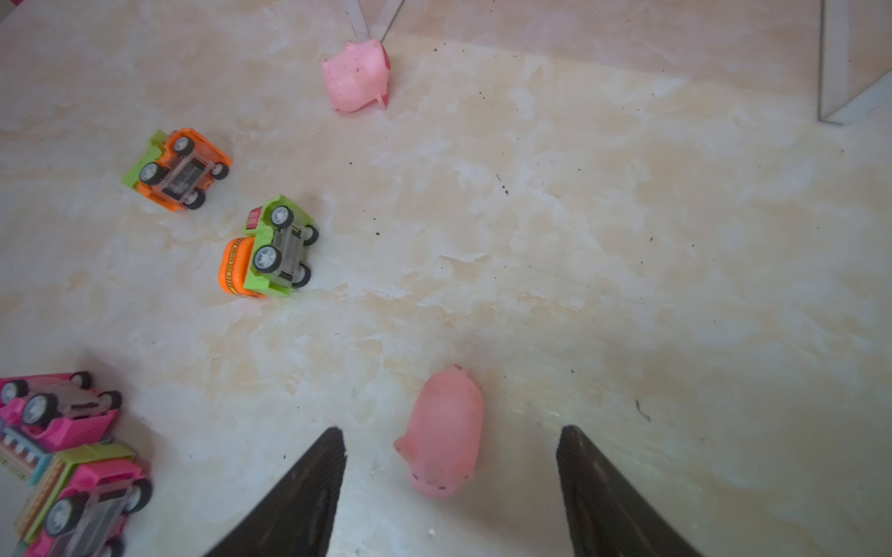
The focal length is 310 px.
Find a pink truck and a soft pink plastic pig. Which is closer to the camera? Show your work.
Pink truck: pixel (107, 492), depth ≈ 13.9 cm
Soft pink plastic pig: pixel (357, 70), depth ≈ 18.8 cm
Depths: 13.9 < 18.8
Closer to the camera: pink truck
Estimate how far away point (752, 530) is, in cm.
12.3
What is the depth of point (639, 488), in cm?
13.1
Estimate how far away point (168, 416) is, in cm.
16.4
